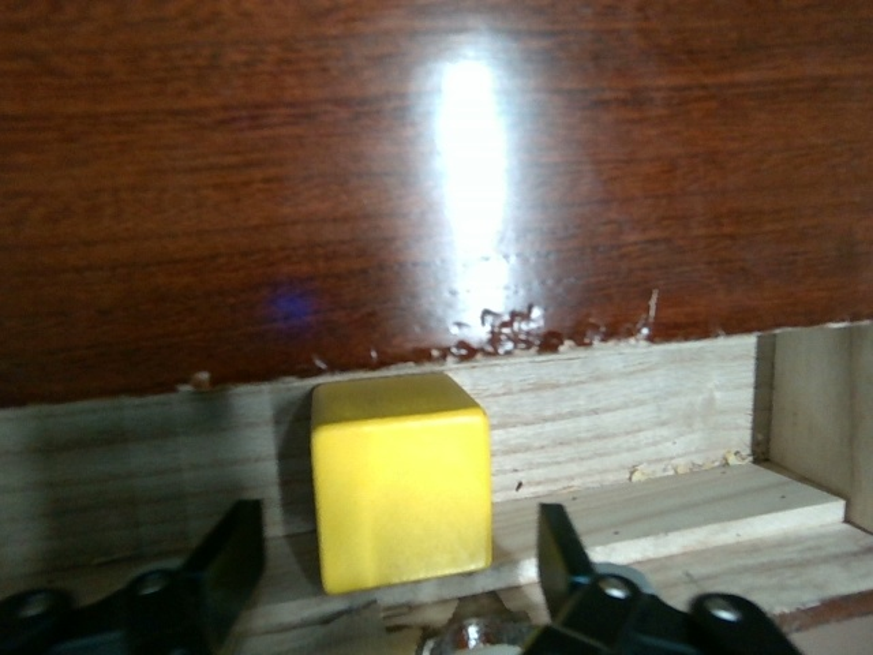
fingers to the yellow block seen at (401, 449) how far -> 0.032 meters.
